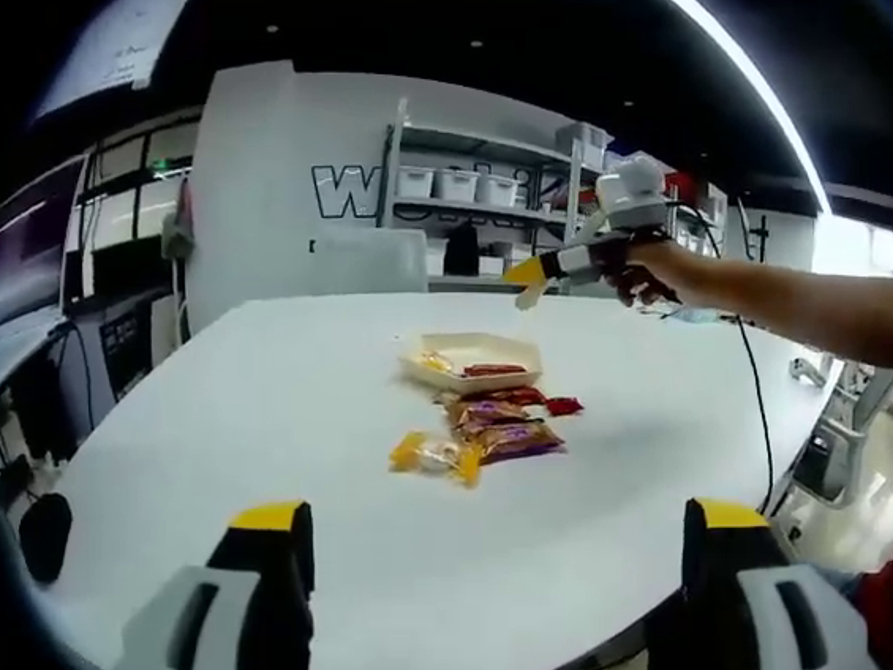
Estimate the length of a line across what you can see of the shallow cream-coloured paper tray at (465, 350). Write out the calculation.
True size ≈ 20.2 cm
Opposite edges: (402, 364), (539, 364)
Size in the image = 539 - 402 = 137 px
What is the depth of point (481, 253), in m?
2.847
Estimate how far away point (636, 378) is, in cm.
53.1
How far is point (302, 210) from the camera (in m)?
2.143
